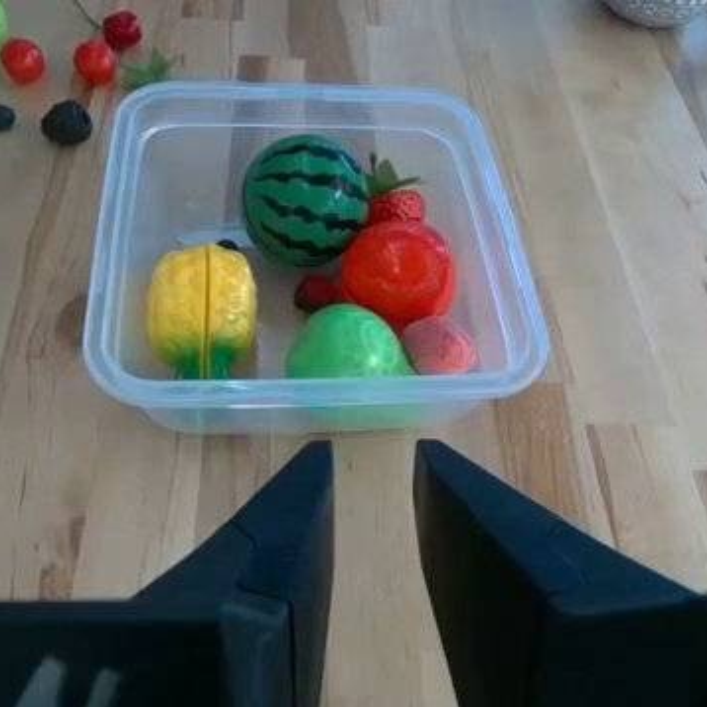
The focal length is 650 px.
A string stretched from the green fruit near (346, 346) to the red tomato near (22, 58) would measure 28.9cm.
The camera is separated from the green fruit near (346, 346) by 25.4cm.
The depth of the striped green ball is 29.9cm.
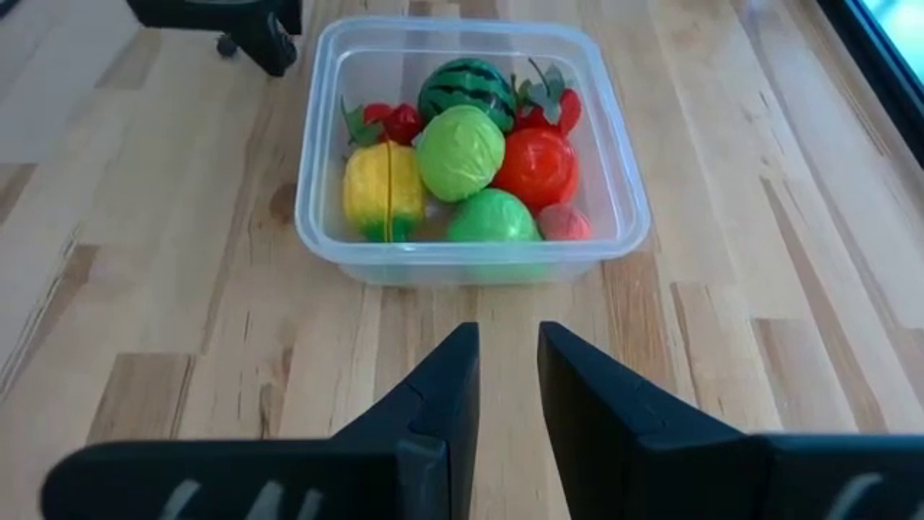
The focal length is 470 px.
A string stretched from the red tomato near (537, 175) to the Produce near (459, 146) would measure 5.4cm.
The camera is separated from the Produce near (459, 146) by 24.4cm.
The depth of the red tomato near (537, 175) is 27.3cm.
